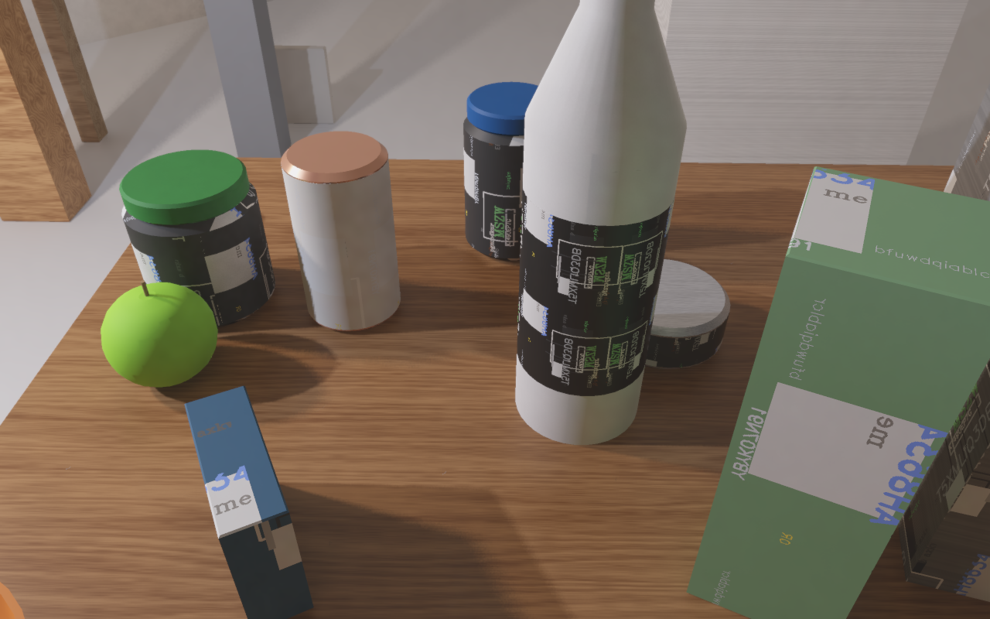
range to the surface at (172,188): 476 mm.
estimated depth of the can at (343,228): 466 mm.
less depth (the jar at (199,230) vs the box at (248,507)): The box.
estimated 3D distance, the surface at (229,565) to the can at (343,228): 218 mm.
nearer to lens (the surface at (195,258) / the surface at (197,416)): The surface at (197,416).
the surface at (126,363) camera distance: 442 mm.
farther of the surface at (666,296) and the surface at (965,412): The surface at (666,296).
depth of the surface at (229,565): 315 mm.
